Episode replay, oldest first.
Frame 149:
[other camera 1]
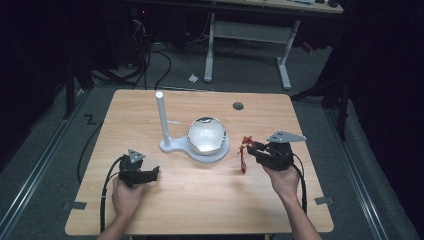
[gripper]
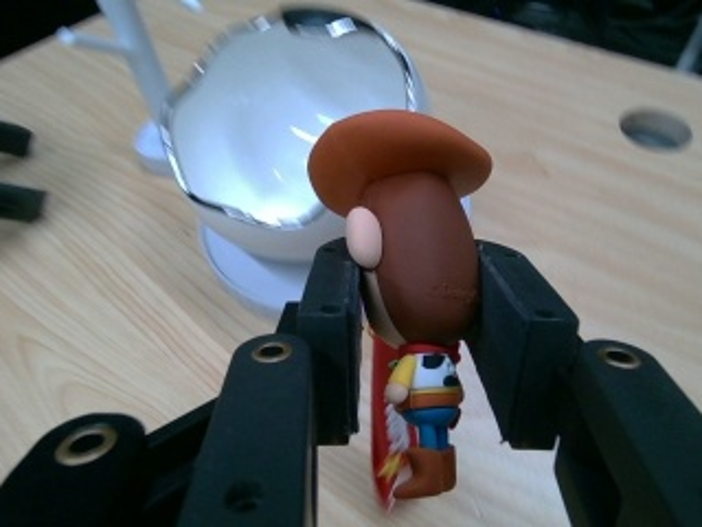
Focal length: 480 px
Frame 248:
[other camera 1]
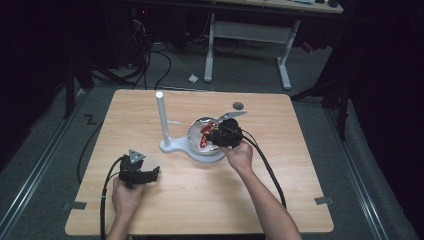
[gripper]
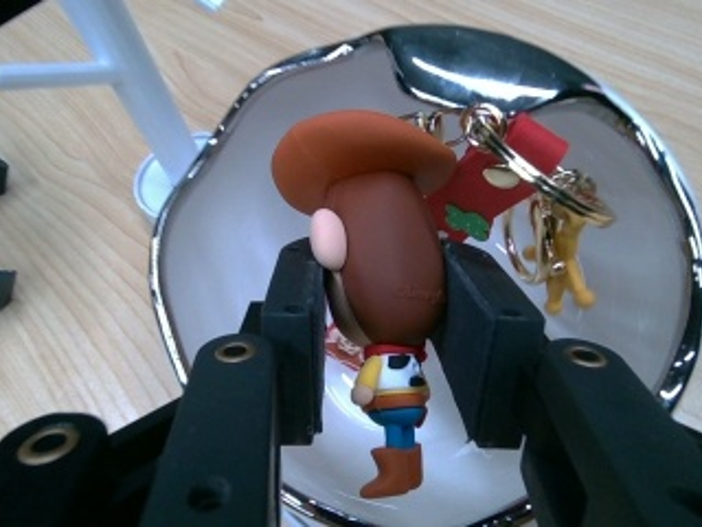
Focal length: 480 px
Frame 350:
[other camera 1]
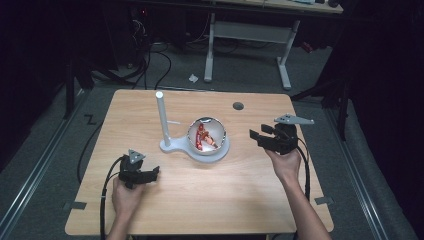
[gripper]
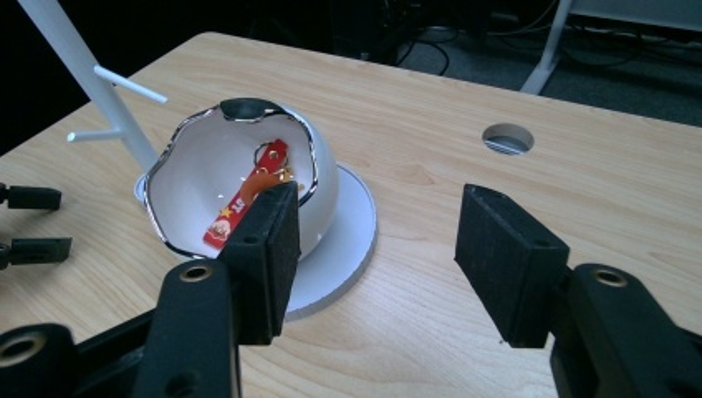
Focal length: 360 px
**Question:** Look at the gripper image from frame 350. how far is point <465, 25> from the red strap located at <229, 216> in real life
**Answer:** Straight line: 1522 mm.

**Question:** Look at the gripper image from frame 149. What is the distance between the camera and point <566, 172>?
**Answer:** Maybe 316 mm.

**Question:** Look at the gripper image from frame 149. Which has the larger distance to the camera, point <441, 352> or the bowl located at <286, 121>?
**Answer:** The bowl located at <286, 121>, by depth.

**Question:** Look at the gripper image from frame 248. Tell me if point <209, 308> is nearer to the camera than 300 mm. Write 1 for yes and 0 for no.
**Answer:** 1

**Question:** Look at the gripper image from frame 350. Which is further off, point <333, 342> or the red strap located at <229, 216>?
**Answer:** The red strap located at <229, 216> is more distant.

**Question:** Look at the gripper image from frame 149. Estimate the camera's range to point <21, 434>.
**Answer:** 241 mm from the camera.

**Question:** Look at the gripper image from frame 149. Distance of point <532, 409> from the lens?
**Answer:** The camera is 73 mm from point <532, 409>.

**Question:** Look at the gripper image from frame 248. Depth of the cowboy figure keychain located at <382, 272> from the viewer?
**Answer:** Approximately 90 mm.

